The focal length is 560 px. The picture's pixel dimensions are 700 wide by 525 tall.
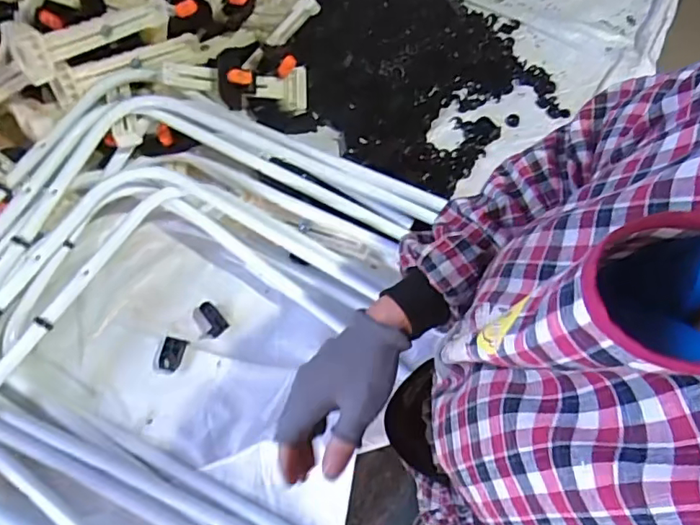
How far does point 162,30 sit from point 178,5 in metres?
0.05

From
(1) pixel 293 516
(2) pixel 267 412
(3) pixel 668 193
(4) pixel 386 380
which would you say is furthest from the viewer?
(2) pixel 267 412

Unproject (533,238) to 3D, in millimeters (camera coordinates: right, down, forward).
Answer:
(102, -14, 305)

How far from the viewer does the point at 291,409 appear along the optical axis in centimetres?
44.5

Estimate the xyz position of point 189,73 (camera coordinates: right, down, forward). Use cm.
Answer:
(-21.3, -25.3, 76.7)

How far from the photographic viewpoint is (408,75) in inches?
34.00

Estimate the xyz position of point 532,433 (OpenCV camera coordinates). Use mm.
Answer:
(78, 73, 233)

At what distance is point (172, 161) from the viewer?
2.558 feet

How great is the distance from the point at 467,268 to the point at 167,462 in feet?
1.40

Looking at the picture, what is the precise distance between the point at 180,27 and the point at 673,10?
0.83 meters

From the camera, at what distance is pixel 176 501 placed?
607 mm

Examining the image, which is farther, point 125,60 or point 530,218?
point 125,60

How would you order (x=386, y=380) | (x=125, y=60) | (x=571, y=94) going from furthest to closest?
(x=571, y=94), (x=125, y=60), (x=386, y=380)

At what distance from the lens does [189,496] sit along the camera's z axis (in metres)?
0.61

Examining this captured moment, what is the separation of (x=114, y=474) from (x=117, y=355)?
145 millimetres

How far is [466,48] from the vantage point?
90.4 cm

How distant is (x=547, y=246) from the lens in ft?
0.95

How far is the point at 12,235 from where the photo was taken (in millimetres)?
682

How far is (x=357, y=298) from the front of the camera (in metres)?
0.71

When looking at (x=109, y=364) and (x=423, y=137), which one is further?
(x=423, y=137)

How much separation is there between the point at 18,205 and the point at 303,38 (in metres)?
0.45

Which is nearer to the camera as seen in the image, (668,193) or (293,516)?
(668,193)

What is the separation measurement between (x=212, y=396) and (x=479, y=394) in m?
0.47
